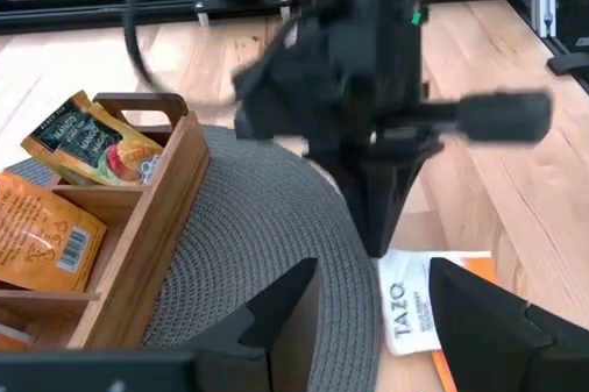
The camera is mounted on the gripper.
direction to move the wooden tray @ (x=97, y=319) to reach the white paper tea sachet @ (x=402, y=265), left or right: right
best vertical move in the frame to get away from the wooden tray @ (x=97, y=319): up
